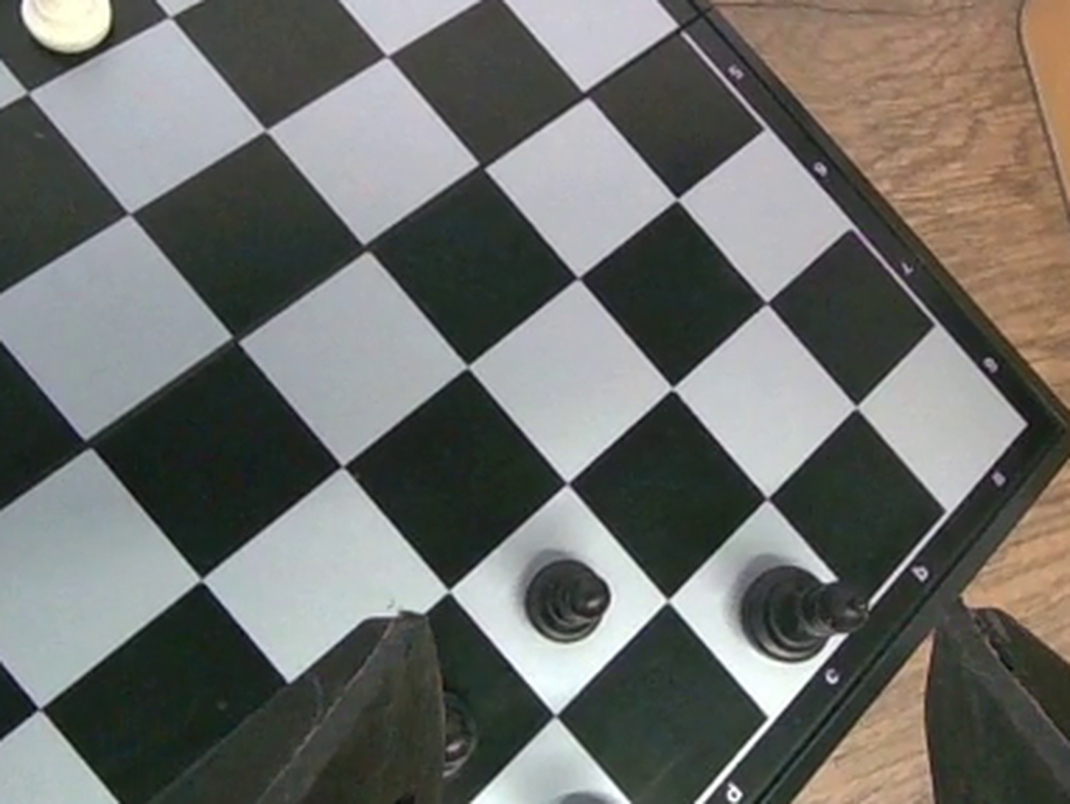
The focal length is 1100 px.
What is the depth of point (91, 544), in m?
0.19
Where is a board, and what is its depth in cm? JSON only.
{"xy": [424, 261], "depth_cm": 23.0}
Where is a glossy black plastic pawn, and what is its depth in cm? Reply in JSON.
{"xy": [796, 612], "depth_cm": 21.7}
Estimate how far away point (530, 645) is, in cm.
21.3
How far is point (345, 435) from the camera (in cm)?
21.4
